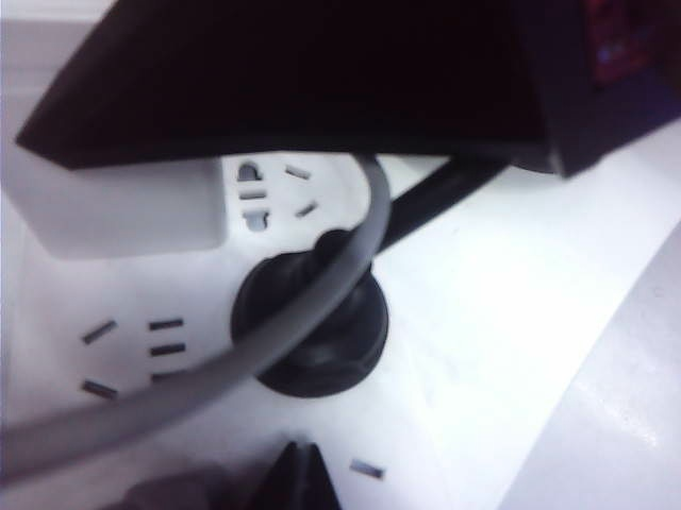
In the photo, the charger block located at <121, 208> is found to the left of the gripper.
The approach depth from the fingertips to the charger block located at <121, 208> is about 3.2 centimeters.
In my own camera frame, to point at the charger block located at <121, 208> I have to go up.
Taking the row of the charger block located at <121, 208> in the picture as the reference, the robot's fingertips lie below it.
